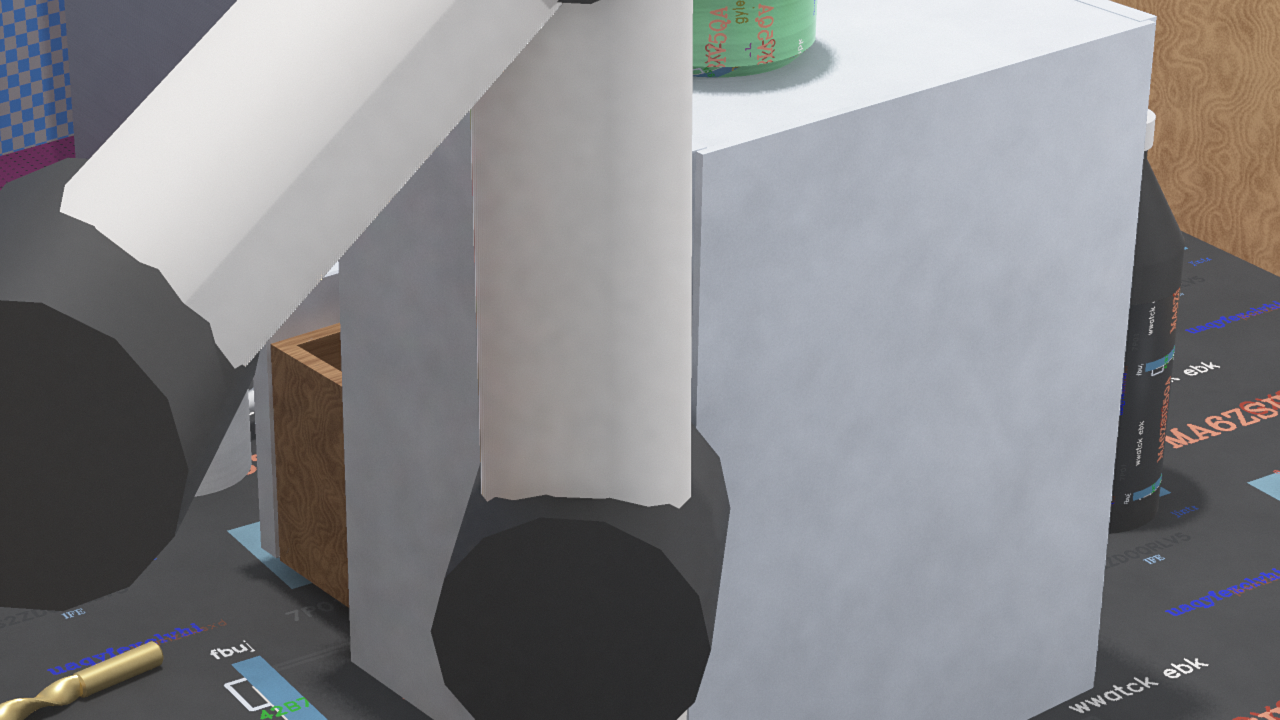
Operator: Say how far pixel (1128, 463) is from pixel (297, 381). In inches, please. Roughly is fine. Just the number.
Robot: 15
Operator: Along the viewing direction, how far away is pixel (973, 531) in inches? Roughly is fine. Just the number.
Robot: 45
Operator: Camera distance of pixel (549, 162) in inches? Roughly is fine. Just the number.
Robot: 34
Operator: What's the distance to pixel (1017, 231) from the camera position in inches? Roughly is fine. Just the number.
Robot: 43
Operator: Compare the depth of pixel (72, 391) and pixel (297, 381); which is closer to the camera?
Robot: pixel (72, 391)
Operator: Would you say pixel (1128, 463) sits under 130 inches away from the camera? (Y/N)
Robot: Y
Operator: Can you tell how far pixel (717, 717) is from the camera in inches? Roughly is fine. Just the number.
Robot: 42
